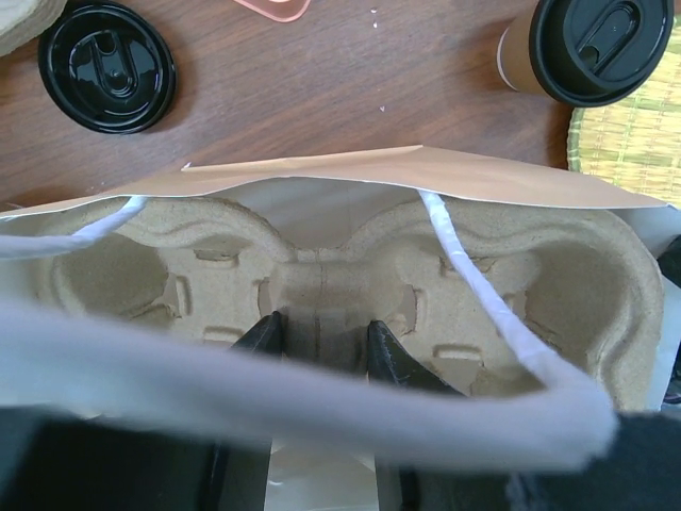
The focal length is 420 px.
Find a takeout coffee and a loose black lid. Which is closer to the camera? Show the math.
Takeout coffee: pixel (601, 48), depth ≈ 25.3 cm
Loose black lid: pixel (108, 66), depth ≈ 30.7 cm
Depths: 25.3 < 30.7
Closer to the camera: takeout coffee
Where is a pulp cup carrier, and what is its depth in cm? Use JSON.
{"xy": [320, 267], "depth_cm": 13.6}
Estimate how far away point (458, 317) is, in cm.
17.2
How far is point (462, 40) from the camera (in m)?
0.339
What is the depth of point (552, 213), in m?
0.122
